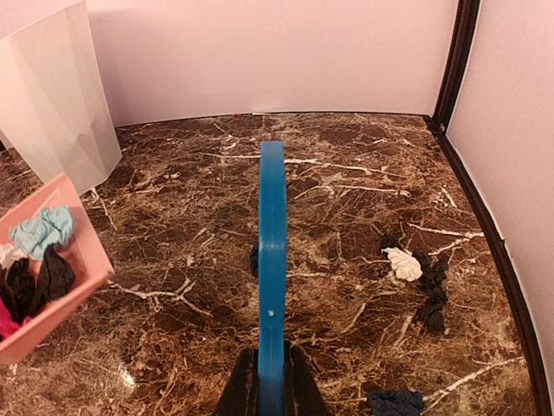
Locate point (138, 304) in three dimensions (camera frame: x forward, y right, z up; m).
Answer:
(0.308, -0.151, -0.111)

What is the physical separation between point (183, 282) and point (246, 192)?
0.504 feet

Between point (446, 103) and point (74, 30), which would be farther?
point (446, 103)

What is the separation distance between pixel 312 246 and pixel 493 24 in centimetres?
47.8

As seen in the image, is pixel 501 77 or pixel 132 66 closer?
pixel 501 77

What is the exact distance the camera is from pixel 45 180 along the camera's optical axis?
0.41m

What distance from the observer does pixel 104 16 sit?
41.8 cm

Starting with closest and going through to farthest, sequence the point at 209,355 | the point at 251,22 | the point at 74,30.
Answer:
1. the point at 209,355
2. the point at 74,30
3. the point at 251,22

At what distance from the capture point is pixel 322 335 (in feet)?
0.90

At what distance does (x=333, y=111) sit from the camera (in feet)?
1.90

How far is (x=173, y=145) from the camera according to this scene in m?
0.51

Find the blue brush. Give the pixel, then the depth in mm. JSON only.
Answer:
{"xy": [272, 260], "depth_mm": 81}

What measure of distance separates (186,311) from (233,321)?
5.3cm

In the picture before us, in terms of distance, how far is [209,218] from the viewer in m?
0.39

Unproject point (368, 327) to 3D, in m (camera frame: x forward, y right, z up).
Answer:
(0.275, 0.101, -0.121)

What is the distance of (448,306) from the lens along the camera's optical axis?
10.90 inches

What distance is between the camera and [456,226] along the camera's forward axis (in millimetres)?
346

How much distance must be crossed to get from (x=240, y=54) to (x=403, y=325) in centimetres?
50.1
